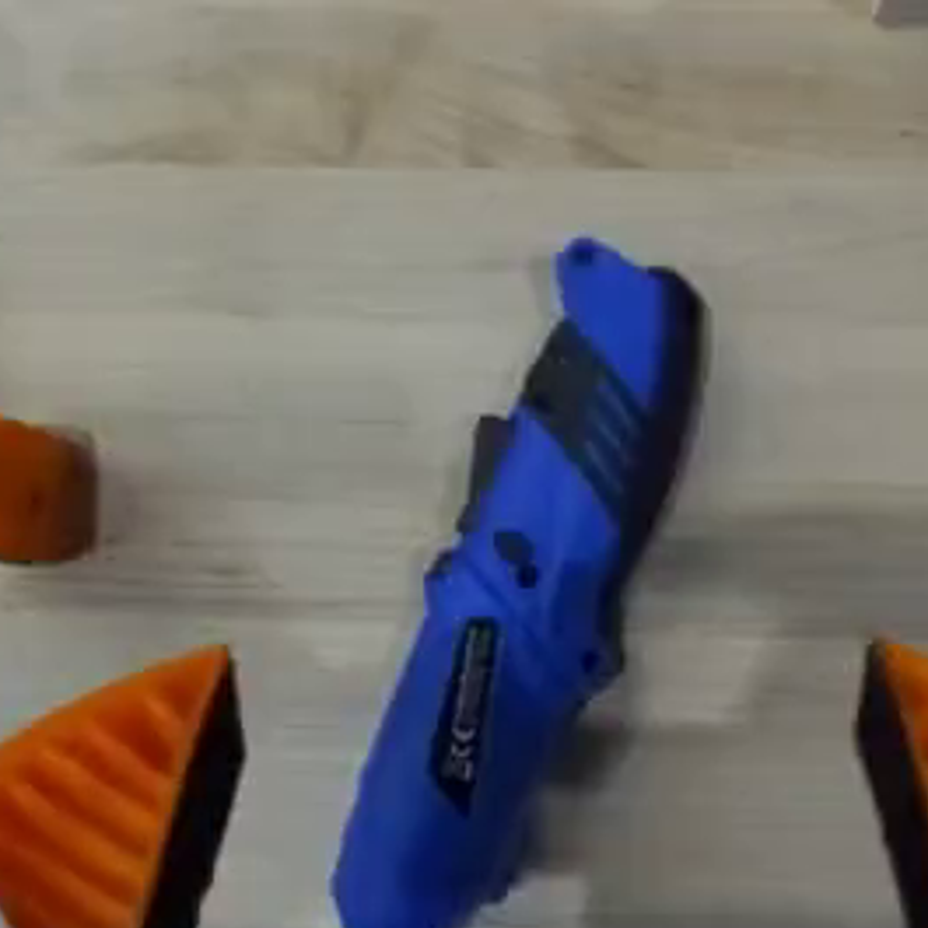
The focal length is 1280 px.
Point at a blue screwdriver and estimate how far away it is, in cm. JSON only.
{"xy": [572, 460], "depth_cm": 34.0}
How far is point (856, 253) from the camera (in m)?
0.372
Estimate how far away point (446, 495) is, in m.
0.380
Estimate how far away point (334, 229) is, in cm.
38.4
